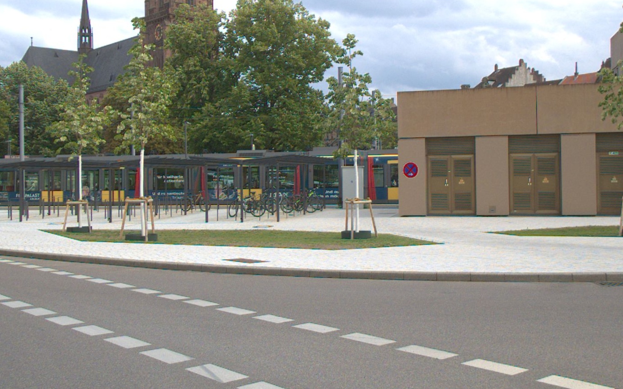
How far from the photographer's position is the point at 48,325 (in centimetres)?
737

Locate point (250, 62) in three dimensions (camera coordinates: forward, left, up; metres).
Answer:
(73.03, 6.21, 12.74)

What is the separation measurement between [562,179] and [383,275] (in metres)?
17.3

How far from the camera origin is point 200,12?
7885 cm

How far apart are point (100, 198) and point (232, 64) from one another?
31636 mm

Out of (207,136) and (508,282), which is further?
(207,136)

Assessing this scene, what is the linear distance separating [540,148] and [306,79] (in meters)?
49.9

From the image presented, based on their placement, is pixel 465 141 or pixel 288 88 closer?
pixel 465 141

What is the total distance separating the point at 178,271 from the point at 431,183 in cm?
1702

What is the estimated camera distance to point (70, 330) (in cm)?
718

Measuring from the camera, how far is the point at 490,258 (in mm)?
13626

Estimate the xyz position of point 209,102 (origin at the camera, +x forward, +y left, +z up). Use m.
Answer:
(77.06, 10.92, 9.36)

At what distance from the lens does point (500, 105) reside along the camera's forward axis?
1060 inches

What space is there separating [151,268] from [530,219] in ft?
51.9

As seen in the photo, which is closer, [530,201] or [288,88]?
[530,201]

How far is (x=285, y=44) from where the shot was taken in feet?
246

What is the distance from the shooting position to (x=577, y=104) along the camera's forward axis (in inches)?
1037

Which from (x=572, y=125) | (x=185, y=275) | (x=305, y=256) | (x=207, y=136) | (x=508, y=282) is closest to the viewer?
(x=508, y=282)

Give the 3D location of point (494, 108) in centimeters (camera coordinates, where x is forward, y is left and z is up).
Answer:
(2699, -678, 304)

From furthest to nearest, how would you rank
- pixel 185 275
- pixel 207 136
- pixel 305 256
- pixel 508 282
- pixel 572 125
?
pixel 207 136 → pixel 572 125 → pixel 305 256 → pixel 185 275 → pixel 508 282

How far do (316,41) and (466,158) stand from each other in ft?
154

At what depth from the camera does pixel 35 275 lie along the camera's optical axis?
11723 millimetres

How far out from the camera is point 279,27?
2895 inches
